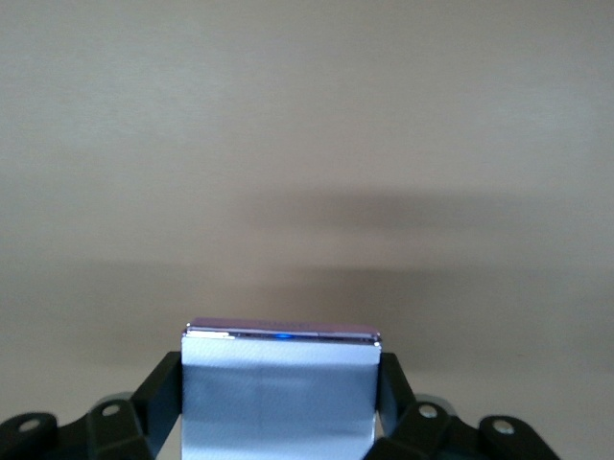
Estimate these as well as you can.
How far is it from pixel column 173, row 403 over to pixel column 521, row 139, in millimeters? 296 mm
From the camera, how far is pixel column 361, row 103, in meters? 0.276 m
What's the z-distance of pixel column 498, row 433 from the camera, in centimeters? 9.7 cm
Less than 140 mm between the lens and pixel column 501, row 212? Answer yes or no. No
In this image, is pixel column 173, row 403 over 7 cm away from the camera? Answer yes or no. Yes
